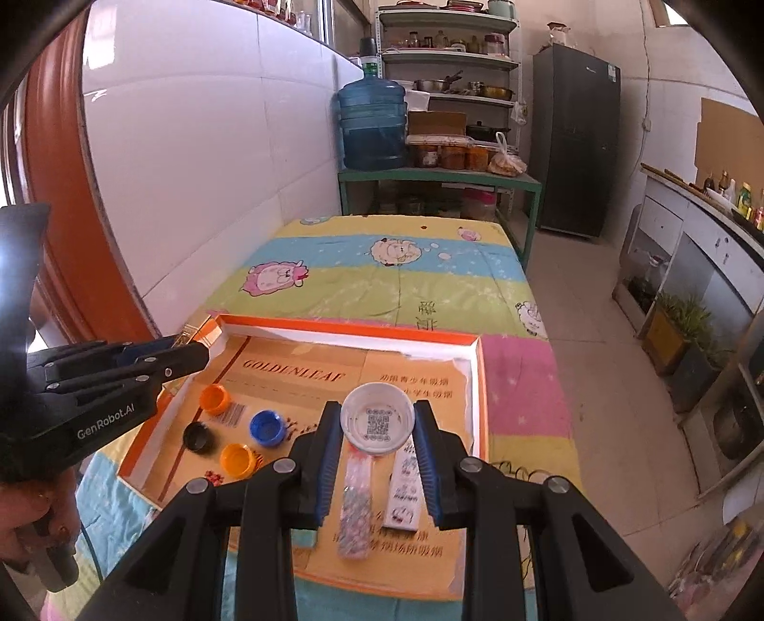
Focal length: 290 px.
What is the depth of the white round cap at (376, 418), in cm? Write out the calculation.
Actual size ≈ 3.0 cm
Edges: (362, 451), (391, 384)
Apparent size = √((391 − 362)² + (451 − 384)²) = 73 px
Distance from the camera = focal length × actual size / apparent size = 290 × 3.0 / 73 = 11.9 cm
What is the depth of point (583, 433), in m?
0.728
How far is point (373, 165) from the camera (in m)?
1.029
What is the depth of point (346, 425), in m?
0.110
